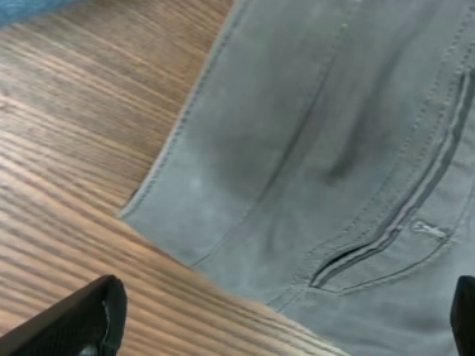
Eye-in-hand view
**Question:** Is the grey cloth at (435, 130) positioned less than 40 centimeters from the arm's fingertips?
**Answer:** yes

